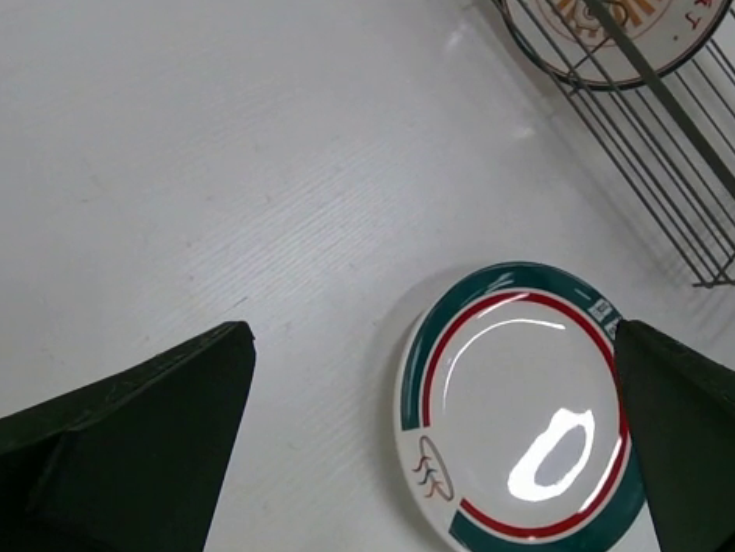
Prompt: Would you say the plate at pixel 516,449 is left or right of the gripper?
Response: Right!

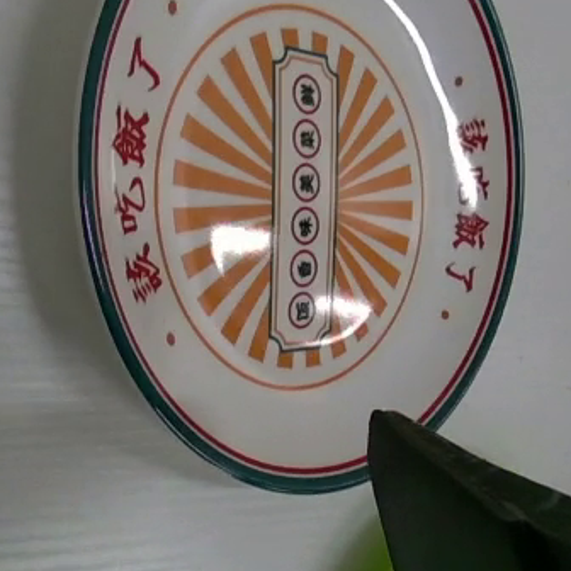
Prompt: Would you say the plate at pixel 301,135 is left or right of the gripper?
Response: Right!

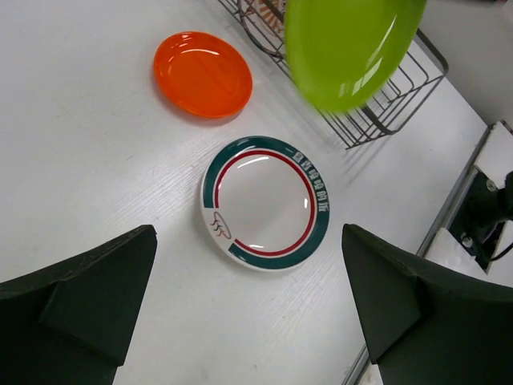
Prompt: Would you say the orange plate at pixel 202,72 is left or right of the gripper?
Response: Left!

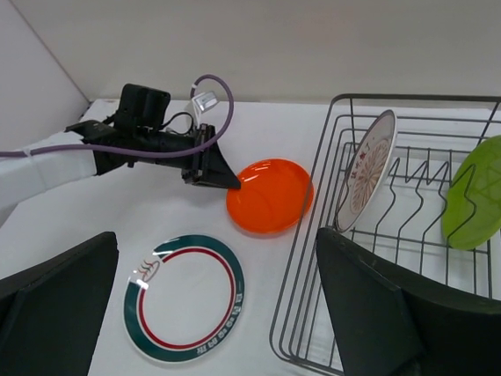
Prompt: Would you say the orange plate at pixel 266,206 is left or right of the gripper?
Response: Right!

